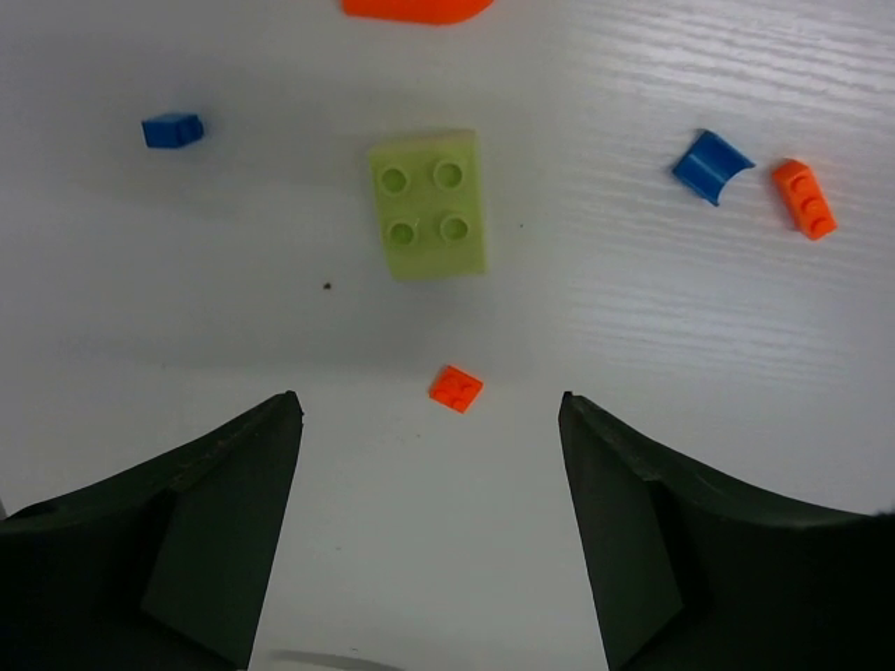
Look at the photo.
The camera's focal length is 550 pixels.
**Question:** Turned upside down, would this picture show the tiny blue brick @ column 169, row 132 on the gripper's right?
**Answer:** yes

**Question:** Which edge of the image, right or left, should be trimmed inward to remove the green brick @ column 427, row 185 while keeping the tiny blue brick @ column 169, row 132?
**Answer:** right

